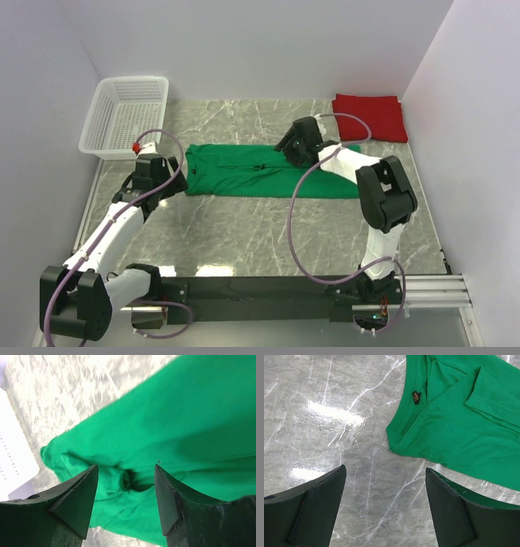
My fingers vs the green t-shirt at pixel x=180, y=415: how far apart, left to right? Measure in metres. Answer in JSON. Positive means right. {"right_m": 0.053}
How much approach distance remains between the fingertips and the green t-shirt at pixel x=180, y=415? Measure in metres. Answer in JSON. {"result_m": 0.043}
